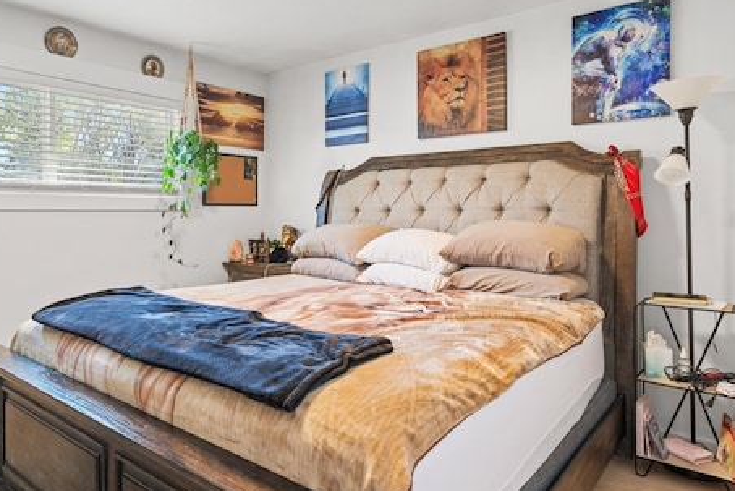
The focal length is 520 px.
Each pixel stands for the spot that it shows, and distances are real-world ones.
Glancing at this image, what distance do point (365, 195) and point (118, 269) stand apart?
1.73 meters

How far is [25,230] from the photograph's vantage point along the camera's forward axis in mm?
2834

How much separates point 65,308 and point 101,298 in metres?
0.15

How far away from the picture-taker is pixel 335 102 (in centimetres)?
391

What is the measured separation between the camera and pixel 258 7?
291 centimetres

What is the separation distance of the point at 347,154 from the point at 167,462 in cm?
295

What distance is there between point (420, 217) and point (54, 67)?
95.3 inches

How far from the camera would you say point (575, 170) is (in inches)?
114

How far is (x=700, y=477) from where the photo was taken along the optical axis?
2.49 meters

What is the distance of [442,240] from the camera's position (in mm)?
2911

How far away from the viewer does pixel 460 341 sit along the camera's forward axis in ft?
5.43

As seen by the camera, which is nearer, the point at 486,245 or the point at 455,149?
the point at 486,245

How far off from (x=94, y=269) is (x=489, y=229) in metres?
2.41

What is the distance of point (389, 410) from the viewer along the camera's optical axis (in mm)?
1128

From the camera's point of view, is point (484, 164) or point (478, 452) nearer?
point (478, 452)

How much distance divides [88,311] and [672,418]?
2.62 m

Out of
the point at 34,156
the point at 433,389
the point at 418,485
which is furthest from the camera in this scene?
the point at 34,156

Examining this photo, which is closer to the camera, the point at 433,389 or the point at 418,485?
the point at 418,485

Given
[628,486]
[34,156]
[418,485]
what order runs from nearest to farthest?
[418,485], [628,486], [34,156]

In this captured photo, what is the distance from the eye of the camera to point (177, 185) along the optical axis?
3.67m

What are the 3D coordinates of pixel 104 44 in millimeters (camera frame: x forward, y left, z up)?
(3185, 1717, 1311)

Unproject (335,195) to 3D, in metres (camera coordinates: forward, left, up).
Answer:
(3.74, 0.24, 0.36)

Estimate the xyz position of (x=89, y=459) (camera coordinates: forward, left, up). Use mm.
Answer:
(1486, 820, -630)
